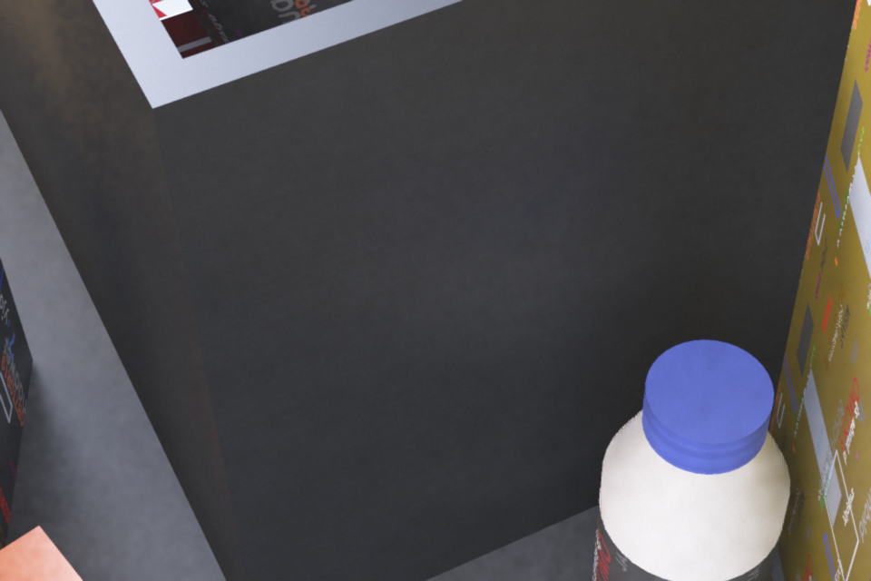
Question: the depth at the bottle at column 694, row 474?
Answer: Roughly 43.9 centimeters.

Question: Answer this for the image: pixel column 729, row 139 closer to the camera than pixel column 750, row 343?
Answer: Yes.

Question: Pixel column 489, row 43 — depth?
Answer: Roughly 39.0 centimeters.

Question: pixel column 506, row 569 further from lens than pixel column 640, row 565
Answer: Yes.

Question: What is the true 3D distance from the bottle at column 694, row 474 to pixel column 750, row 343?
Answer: Roughly 10.0 centimeters.

